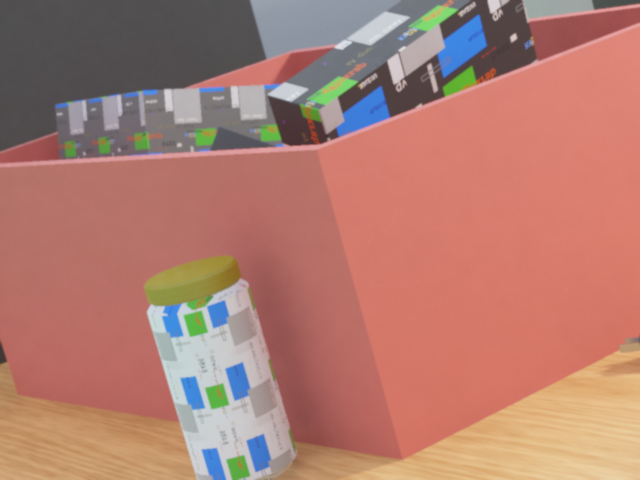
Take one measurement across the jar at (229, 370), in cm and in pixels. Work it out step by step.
Actual size ≈ 7.1 cm
Opposite edges: (170, 388), (269, 359)
Size in the image = √((269 - 170)² + (388 - 359)²) = 103 px
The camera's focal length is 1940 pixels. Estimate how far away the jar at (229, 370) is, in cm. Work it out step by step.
Depth = focal length · actual size / size in the image = 1940 · 7.1 / 103 = 133.7 cm
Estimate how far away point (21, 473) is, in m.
1.540
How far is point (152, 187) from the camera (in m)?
1.466
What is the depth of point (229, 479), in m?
1.339
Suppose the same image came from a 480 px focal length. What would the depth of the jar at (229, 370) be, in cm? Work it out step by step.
Depth = focal length · actual size / size in the image = 480 · 7.1 / 103 = 33.1 cm
